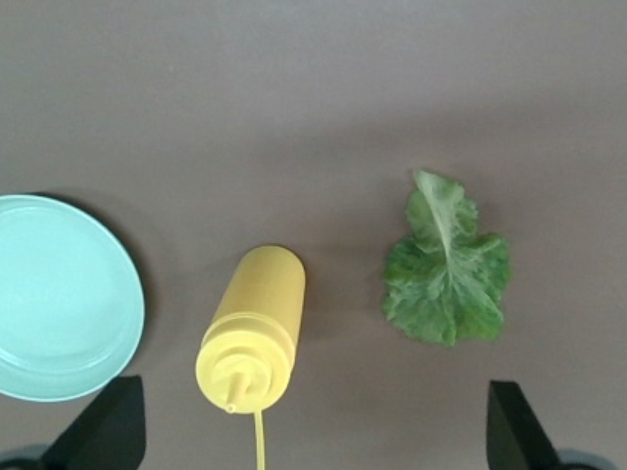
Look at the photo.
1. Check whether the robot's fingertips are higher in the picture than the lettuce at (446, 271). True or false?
False.
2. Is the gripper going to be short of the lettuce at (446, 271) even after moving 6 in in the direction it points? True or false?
True.
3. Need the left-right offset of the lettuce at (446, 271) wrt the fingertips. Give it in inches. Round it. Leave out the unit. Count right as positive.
4
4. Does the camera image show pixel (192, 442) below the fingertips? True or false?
True.
